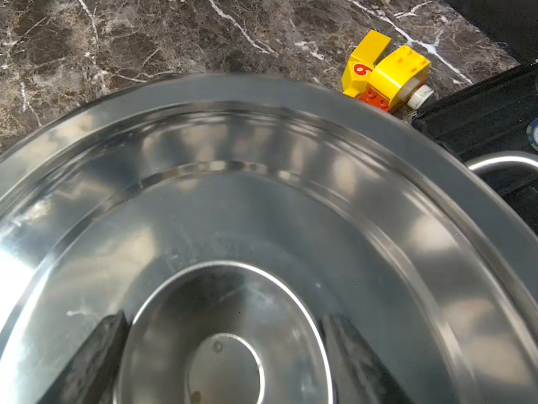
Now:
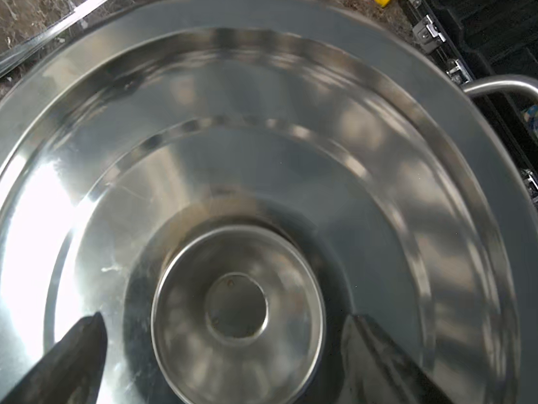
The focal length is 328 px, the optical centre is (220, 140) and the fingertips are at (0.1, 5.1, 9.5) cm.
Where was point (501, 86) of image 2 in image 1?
[504, 164]
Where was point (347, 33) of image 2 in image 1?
[340, 108]
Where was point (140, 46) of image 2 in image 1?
[147, 112]
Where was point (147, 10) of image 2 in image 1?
[157, 86]
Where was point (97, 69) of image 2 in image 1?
[106, 127]
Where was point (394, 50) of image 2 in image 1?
[386, 125]
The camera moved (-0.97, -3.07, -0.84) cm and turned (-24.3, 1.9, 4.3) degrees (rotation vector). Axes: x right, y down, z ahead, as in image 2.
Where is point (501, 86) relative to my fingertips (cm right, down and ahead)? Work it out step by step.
Same point in image 1: (504, 164)
Lens distortion: small, but non-square pixels can throw off triangulation
Depth by eye: about 14.9 cm
Right of the camera: about 12.8 cm
Down from the camera: about -2.3 cm
Offset = (right, down, depth) - fingertips = (12.8, -2.3, 14.9) - (0.1, 5.1, 9.5) = (12.7, -7.4, 5.4) cm
Is that point where the fingertips would close? no
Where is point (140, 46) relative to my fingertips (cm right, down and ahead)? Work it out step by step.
Same point in image 1: (147, 112)
Lens distortion: small, but non-square pixels can throw off triangulation
Depth by eye: about 15.4 cm
Right of the camera: about -3.8 cm
Down from the camera: about -4.1 cm
Offset = (right, down, depth) - fingertips = (-3.8, -4.1, 15.4) - (0.1, 5.1, 9.5) = (-3.9, -9.2, 5.9) cm
Is that point where the fingertips would close? no
